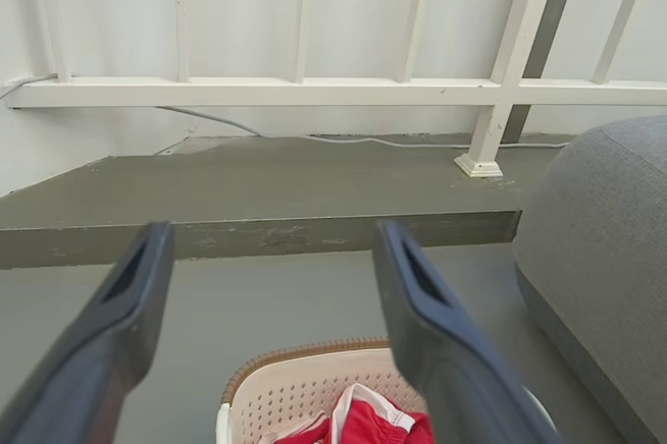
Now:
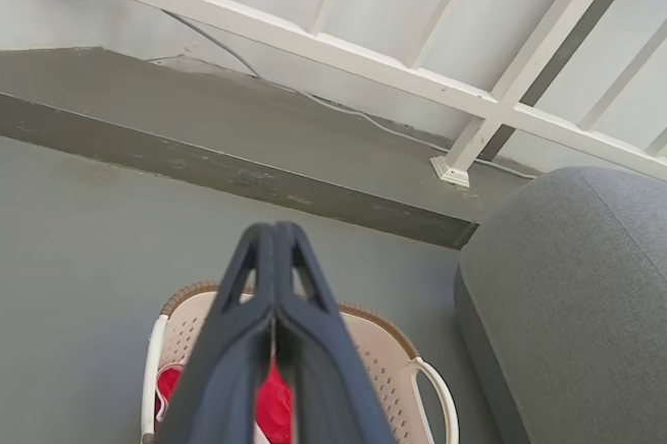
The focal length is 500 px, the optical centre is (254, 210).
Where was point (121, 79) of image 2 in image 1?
[135, 180]
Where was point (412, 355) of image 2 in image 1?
hidden
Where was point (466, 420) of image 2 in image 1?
[574, 420]
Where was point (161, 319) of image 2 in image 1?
[223, 408]
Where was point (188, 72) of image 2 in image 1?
[195, 153]
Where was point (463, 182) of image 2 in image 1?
[495, 173]
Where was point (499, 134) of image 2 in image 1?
[515, 115]
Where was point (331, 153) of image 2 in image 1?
[353, 186]
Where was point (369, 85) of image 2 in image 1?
[370, 108]
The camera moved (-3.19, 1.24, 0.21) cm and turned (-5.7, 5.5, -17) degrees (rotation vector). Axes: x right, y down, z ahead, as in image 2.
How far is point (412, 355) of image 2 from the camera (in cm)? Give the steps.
Same point in image 1: hidden, so can't triangulate
Depth by eye ≈ 54.0 cm
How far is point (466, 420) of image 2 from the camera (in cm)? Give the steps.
Same point in image 1: (574, 420)
Lens distortion: too large to triangulate
Depth by eye ≈ 67.2 cm
